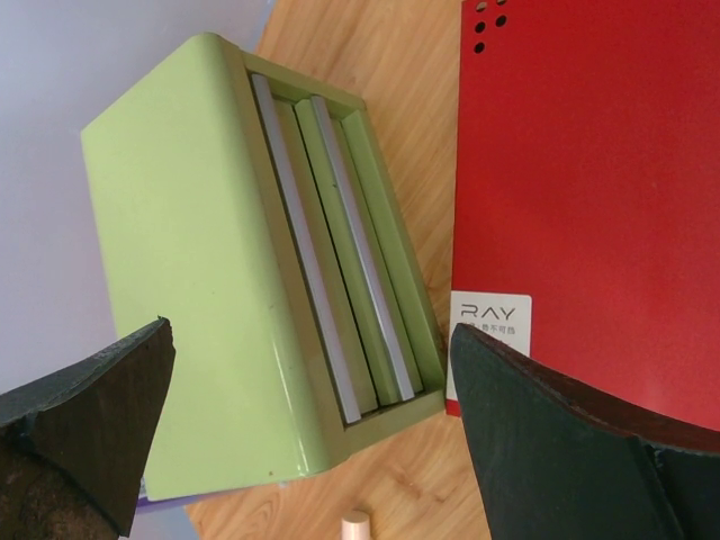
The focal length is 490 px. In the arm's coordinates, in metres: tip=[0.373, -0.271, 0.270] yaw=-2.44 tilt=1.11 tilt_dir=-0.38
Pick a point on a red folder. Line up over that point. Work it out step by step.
Red folder: pixel (620, 233)
Where the gripper would land: (549, 309)
Offset right in the image ≈ 0.040 m
Offset up in the image ≈ 0.047 m
Image right, in the arm's axes = (cos(yaw), sin(yaw)) = (cos(-2.44), sin(-2.44)) = (-0.764, -0.645)
Image up, in the arm's axes = (-sin(yaw), cos(yaw)) = (0.645, -0.764)
Move = offset right * image right + offset up * image up = 0.040 * (-0.764, -0.645) + 0.047 * (0.645, -0.764) = (0.000, -0.062) m
Target = tip + move = (0.373, -0.271) + (0.000, -0.062) = (0.373, -0.333) m
Distance to move = sqrt(0.000^2 + (-0.062)^2) = 0.062 m
Lined up before moving (within 0.02 m)? 0.062 >= 0.02, so no
